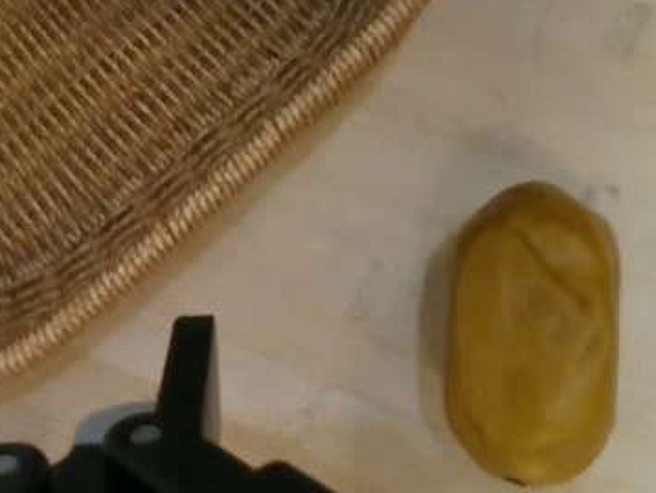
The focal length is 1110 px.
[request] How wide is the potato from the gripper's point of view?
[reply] 49 millimetres
